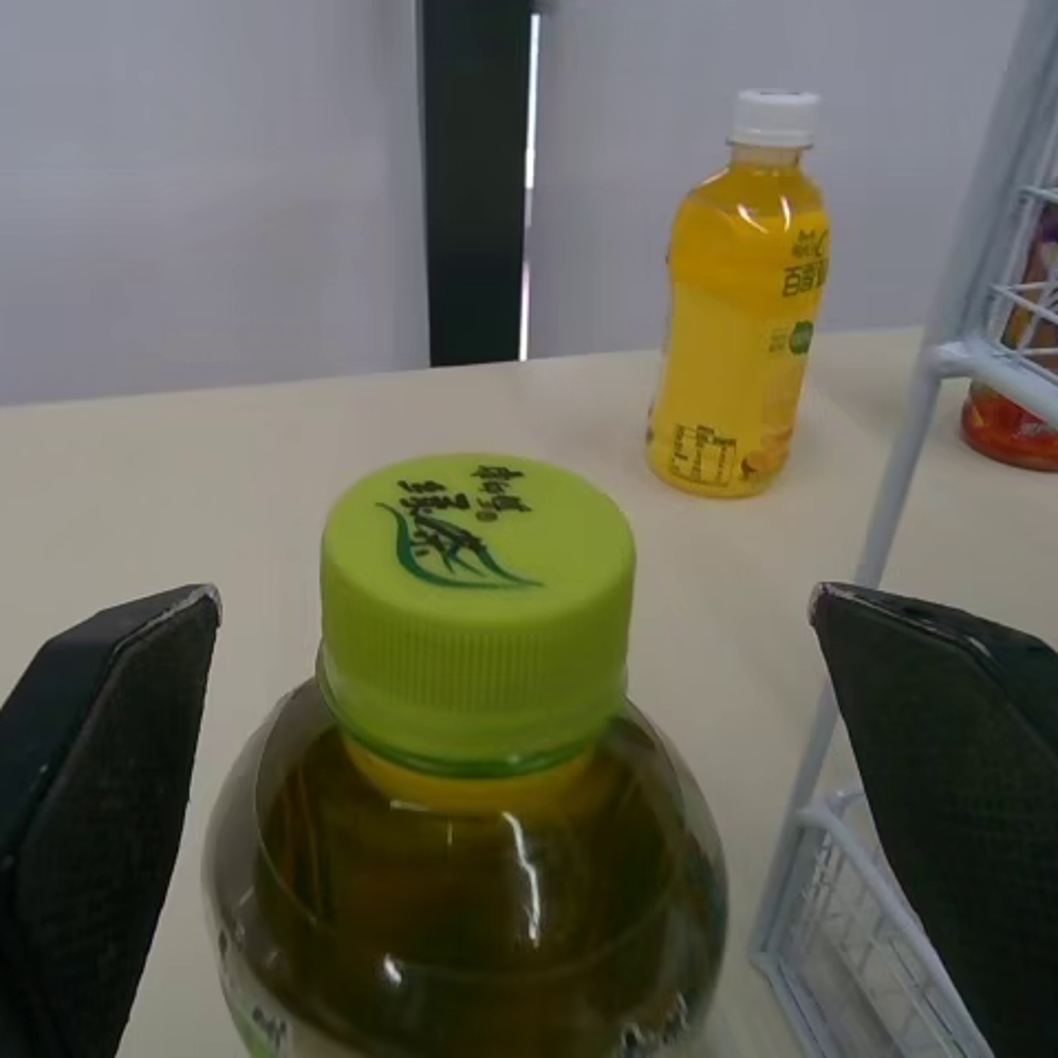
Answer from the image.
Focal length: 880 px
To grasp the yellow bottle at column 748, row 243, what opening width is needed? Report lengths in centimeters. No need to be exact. 6 cm.
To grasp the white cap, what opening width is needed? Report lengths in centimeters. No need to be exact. 2 cm.
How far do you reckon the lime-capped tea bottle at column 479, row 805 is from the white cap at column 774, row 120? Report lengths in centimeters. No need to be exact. 32 cm.
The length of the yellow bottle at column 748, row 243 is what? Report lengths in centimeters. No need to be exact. 16 cm.
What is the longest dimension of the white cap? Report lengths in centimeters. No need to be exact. 3 cm.
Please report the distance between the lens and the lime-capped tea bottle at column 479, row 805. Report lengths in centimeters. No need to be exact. 7 cm.
